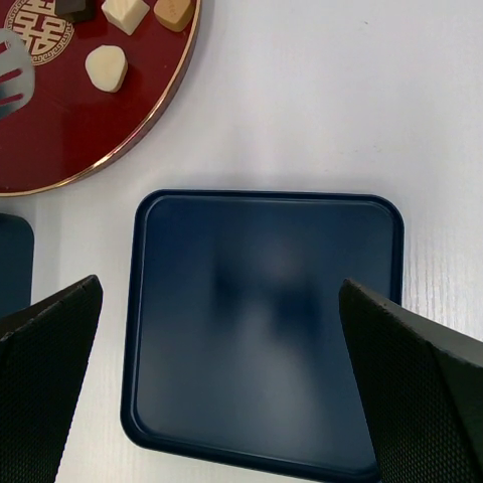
In which direction and by how much should the end effector translate sideways to align with the gold emblem in inches? Roughly is fine. Don't use digits.
Six inches to the left
How far apart are the fingertips and the dark blue lid in inches? Roughly is fine. Don't use digits.
Six inches
How far must I push the gripper forward so the fingertips line up with the gold emblem in inches? Roughly is fine. Don't use digits.
Ten inches
